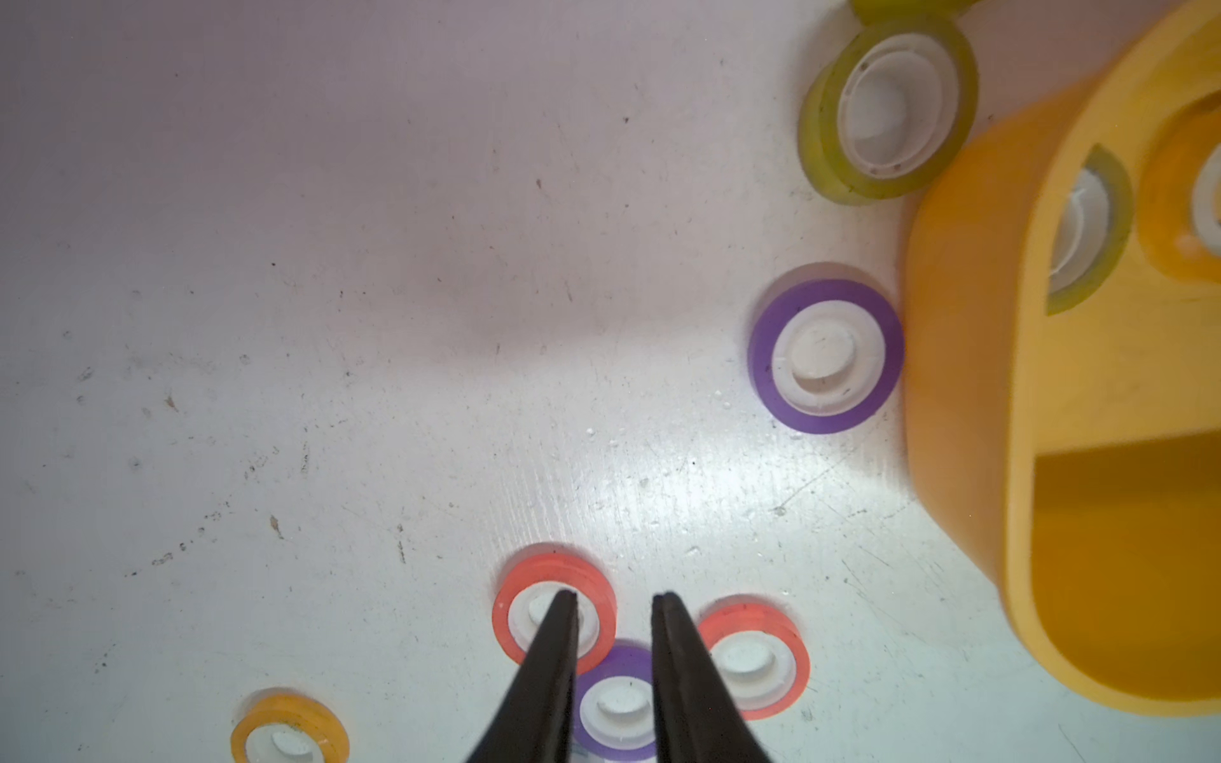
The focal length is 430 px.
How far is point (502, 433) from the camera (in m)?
0.173
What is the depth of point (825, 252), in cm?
15.2
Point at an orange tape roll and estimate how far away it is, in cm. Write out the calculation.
Location: (760, 658)
Edges: (734, 604), (786, 708)
Span in the image = √((786 - 734)² + (708 - 604)²) = 116 px
Real span ≈ 5.1 cm
Depth = focal length × real span / span in the image = 430 × 5.1 / 116 = 18.9 cm
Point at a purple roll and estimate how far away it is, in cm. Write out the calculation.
Location: (816, 406)
Edges: (748, 356), (903, 356)
Span in the image = 903 - 748 = 155 px
Real span ≈ 5.5 cm
Depth = focal length × real span / span in the image = 430 × 5.5 / 155 = 15.3 cm
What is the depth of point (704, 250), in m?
0.154
